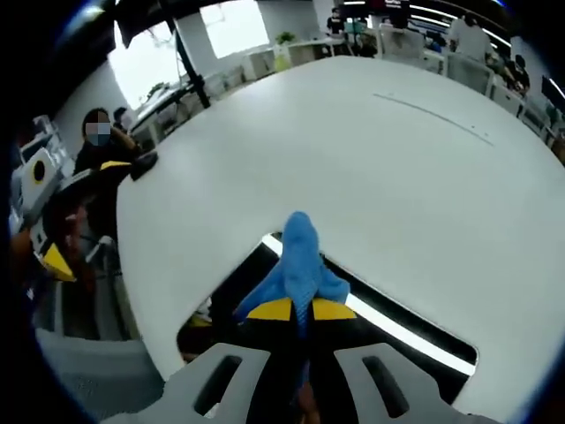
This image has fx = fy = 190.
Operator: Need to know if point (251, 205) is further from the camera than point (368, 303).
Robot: Yes
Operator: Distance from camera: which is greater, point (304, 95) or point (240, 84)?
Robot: Point (240, 84).
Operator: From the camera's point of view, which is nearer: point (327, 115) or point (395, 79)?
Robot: Point (327, 115) is nearer.
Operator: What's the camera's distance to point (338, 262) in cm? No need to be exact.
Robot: It's roughly 15 cm from the lens.
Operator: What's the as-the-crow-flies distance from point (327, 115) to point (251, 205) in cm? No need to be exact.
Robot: About 22 cm.
